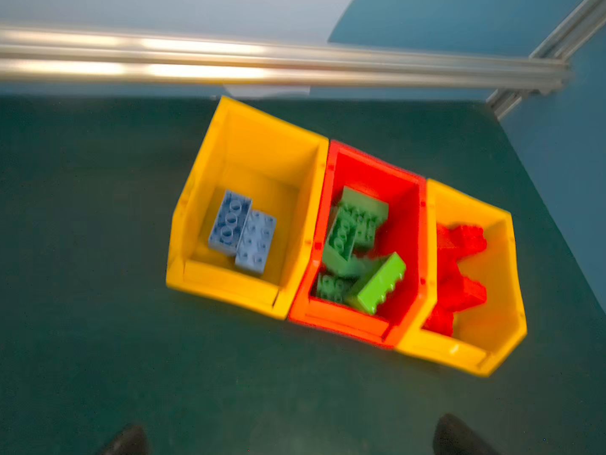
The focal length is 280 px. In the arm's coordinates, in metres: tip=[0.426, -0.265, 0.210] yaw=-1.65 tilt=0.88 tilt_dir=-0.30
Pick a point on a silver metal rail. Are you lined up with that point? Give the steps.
Silver metal rail: at (192, 56)
Going straight down, the gripper lands at: (226, 409)
Error right in the picture ≈ -0.067 m
Error up in the picture ≈ 0.322 m
Picture right, in the arm's axes = (cos(yaw), sin(yaw)) = (cos(-1.65), sin(-1.65)) = (-0.079, -0.997)
Picture up, in the arm's axes = (-sin(yaw), cos(yaw)) = (0.997, -0.079)
Move = error right * picture right + error up * picture up = -0.067 * (-0.079, -0.997) + 0.322 * (0.997, -0.079) = (0.326, 0.041) m
New position = tip + move = (0.426, -0.265) + (0.326, 0.041) = (0.752, -0.224) m
Length of the move = sqrt(0.326^2 + 0.041^2) = 0.329 m
Lined up (within 0.02 m)? 0.329 >= 0.02, so no
